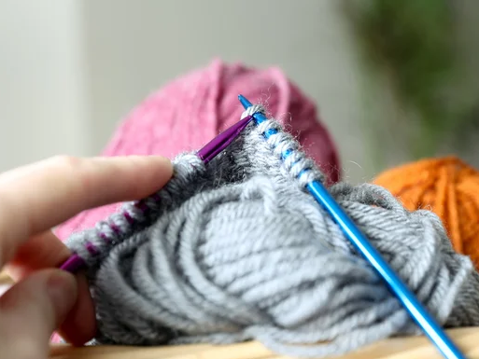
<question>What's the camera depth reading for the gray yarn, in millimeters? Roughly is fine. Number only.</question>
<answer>298</answer>
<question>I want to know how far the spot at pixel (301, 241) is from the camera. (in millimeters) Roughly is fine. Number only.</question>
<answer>302</answer>
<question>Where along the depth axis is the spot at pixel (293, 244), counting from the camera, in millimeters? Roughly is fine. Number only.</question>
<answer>300</answer>
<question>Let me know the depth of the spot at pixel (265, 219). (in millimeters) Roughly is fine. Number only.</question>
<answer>306</answer>
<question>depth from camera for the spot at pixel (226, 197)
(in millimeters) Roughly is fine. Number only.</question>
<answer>325</answer>
